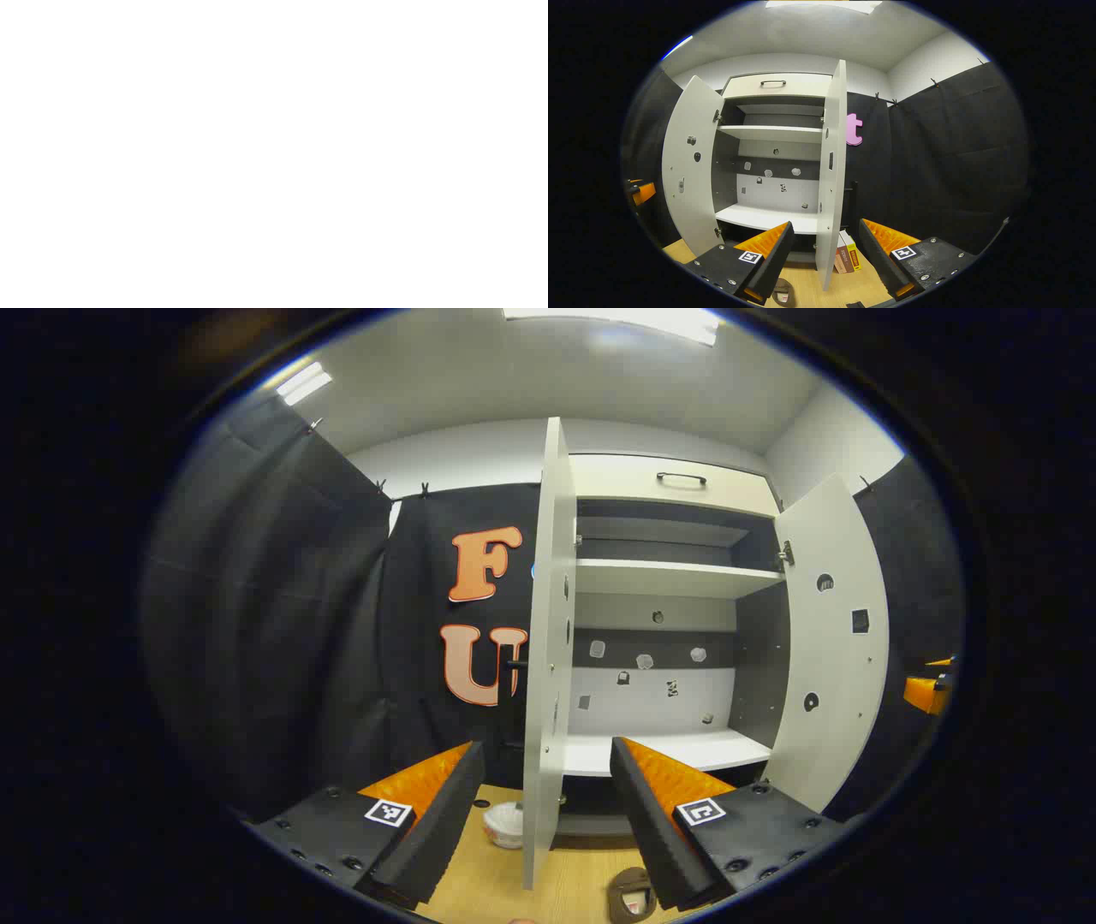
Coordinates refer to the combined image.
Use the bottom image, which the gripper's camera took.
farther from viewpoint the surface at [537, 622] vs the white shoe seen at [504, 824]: the white shoe seen at [504, 824]
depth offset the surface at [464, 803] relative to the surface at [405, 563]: -91.9 cm
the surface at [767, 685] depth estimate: 50.0 cm
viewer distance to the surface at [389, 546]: 101.0 cm
